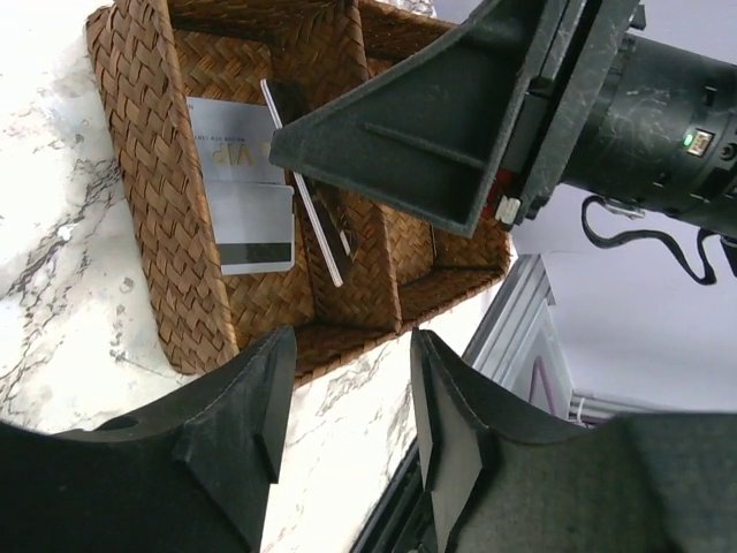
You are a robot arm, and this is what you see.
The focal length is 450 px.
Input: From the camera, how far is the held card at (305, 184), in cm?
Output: I'd estimate 18 cm.
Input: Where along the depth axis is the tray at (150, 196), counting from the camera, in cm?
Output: Around 20 cm.
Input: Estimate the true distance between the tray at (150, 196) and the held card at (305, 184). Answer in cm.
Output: 8 cm or so.
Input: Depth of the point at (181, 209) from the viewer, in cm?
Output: Approximately 19 cm.
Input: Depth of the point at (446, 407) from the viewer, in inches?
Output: Approximately 3 in.
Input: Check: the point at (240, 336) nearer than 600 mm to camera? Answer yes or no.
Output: Yes
